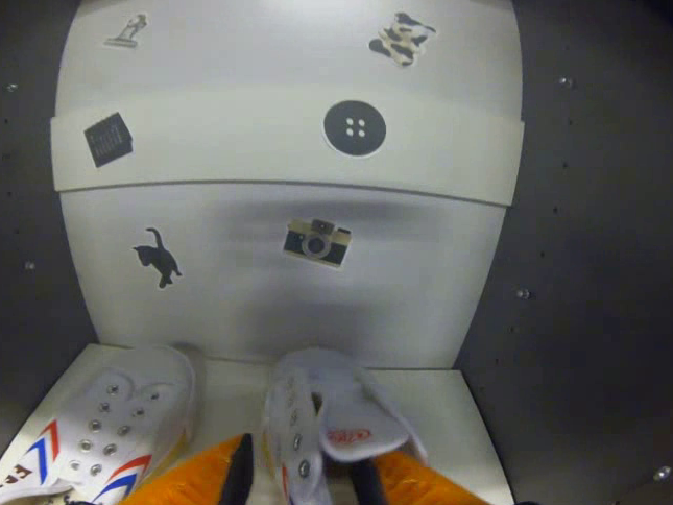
(1) Between pixel (596, 302) and pixel (209, 139), how much farther out is the latter?
Solution: 0.070 metres
(2) Between pixel (67, 439) and pixel (397, 111), how much farther out is the latter?
Solution: 0.084 metres
(3) What's the range from the camera to pixel (159, 181)?
Solution: 0.217 metres
